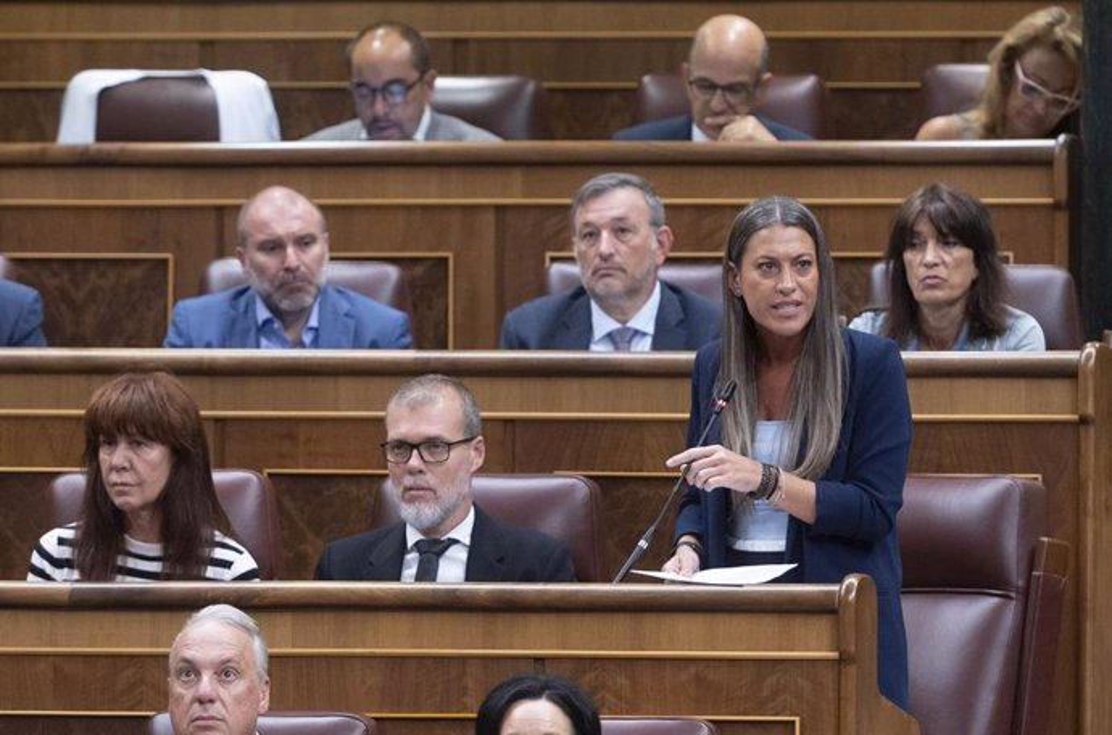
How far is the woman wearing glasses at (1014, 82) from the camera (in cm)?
2435.0
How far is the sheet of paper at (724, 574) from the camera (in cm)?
2224.4
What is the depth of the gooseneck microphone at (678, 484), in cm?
2225.0
